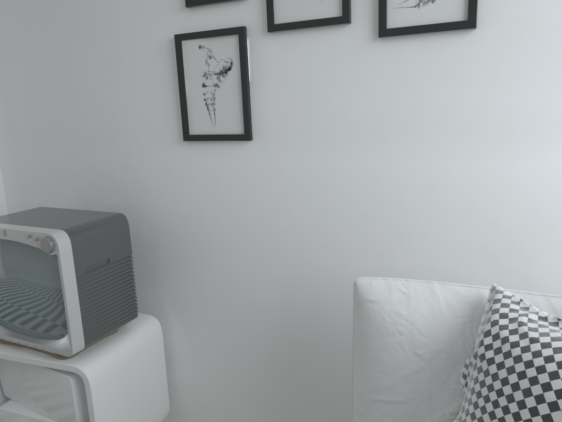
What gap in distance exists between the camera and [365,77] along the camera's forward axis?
1.21 metres

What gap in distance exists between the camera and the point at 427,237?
1230 millimetres

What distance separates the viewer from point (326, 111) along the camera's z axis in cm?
128

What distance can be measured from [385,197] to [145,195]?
2.63 feet

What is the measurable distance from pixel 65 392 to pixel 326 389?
75 cm

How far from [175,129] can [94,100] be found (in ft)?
1.11

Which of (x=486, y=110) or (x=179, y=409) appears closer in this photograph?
(x=486, y=110)

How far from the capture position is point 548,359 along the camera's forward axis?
0.73 metres

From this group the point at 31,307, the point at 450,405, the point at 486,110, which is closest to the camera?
the point at 450,405

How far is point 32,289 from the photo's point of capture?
1356mm

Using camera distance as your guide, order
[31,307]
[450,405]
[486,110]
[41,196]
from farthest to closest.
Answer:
[41,196]
[31,307]
[486,110]
[450,405]

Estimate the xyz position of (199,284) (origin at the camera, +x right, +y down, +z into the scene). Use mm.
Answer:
(-266, 241, 1586)

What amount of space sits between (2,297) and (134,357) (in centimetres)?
42

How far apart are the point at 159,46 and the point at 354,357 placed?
105cm

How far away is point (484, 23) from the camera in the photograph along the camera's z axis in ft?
3.53

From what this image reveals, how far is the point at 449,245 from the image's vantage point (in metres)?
1.21

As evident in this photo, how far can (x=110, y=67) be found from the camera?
61.4 inches

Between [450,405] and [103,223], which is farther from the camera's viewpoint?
[103,223]

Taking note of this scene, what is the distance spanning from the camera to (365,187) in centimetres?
127

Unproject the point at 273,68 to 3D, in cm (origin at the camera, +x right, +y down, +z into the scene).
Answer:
(-2, -39, 132)

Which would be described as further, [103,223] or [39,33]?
[39,33]

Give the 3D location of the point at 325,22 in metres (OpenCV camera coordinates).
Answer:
(0.11, -0.47, 1.21)

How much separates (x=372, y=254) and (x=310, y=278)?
20 cm
